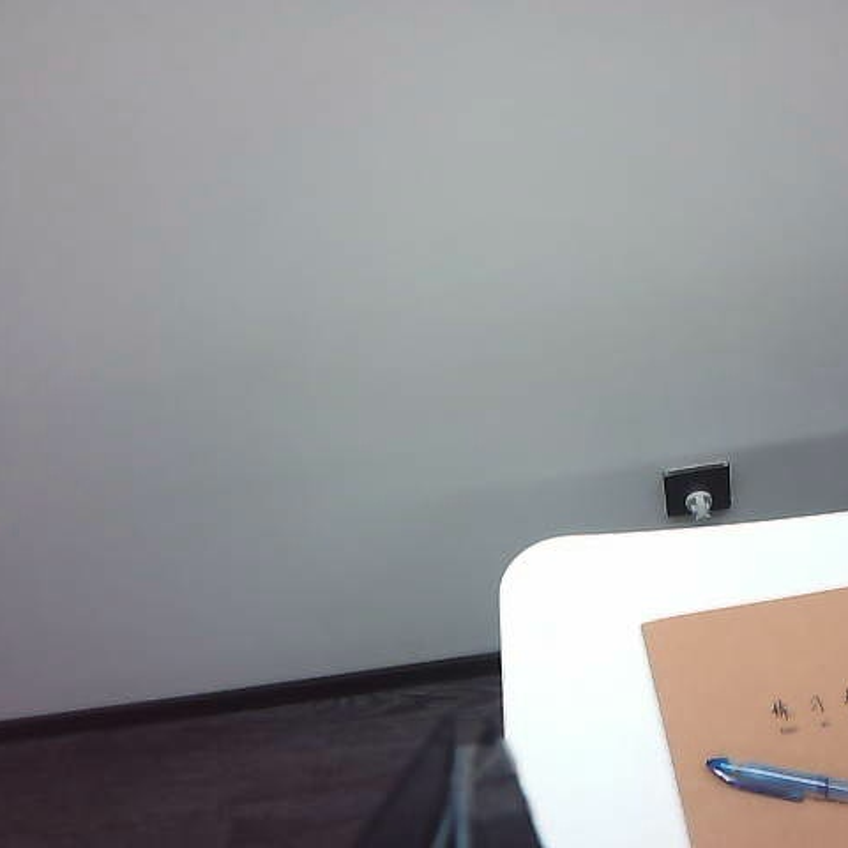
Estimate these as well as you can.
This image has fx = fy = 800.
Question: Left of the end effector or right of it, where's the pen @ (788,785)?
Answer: right

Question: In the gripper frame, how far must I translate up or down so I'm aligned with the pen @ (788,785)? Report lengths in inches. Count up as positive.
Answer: -12.4

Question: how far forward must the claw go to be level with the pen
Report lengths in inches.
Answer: 9.2

